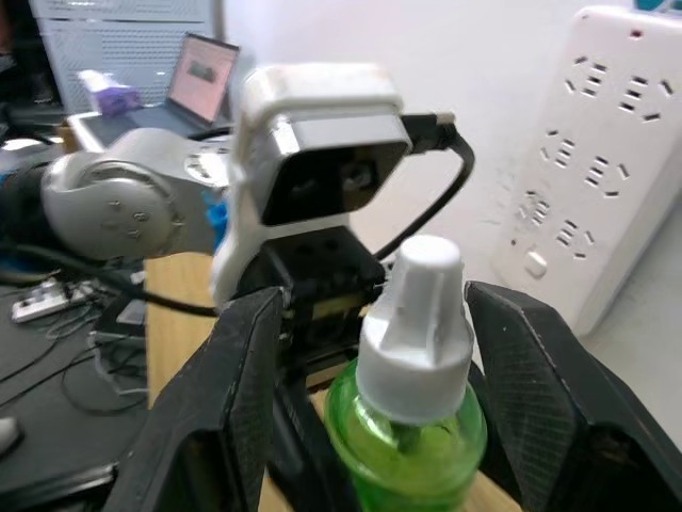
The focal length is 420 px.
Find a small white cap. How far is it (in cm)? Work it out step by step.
Position in the image: (416, 336)
Endpoints: (402, 423), (435, 237)
Apparent span = √((435 − 402)² + (423 − 237)²) = 189 px
Actual span ≈ 4.1 cm
Distance = focal length × actual span ÷ apparent span = 420 × 4.1 ÷ 189 = 9.1 cm
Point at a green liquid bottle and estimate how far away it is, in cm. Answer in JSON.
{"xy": [403, 416], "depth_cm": 9.0}
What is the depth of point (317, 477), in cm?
9.4
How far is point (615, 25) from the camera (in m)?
0.200
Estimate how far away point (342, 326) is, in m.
0.155
